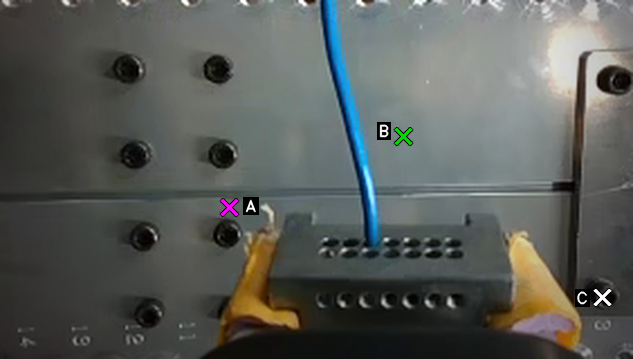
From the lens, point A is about 253 millimetres away.
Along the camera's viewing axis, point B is 244 millimetres out.
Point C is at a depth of 251 millimetres.
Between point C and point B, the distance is 99 millimetres.
